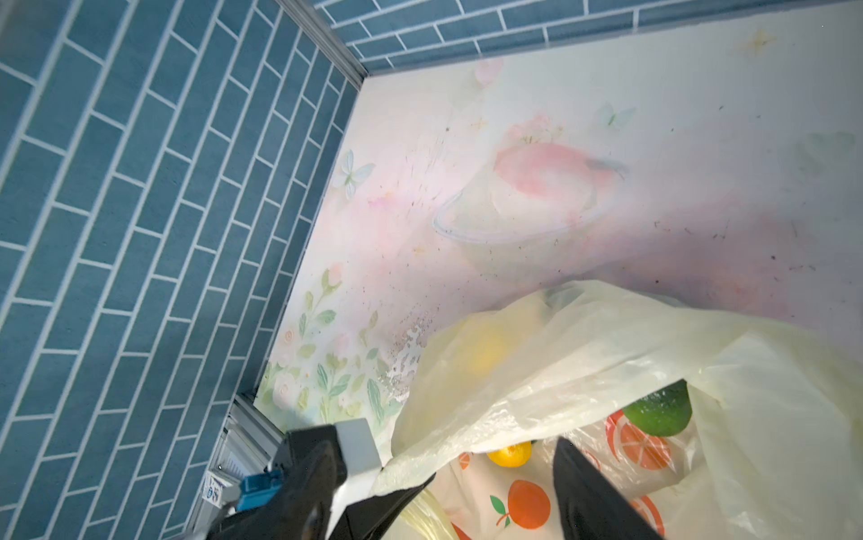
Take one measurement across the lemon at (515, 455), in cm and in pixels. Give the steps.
True size ≈ 4.6 cm
Endpoints: (493, 462), (531, 451)
Size in pixels = √((531 − 493)² + (462 − 451)²) = 40 px
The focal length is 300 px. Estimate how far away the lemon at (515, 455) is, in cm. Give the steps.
Distance from the camera = focal length × true size ÷ size in pixels = 300 × 4.6 ÷ 40 = 34.5 cm
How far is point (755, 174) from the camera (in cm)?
31.7
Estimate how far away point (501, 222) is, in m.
0.446
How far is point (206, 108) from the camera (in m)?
0.508
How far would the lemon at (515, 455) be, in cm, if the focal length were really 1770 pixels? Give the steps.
Distance from the camera = focal length × true size ÷ size in pixels = 1770 × 4.6 ÷ 40 = 203.5 cm
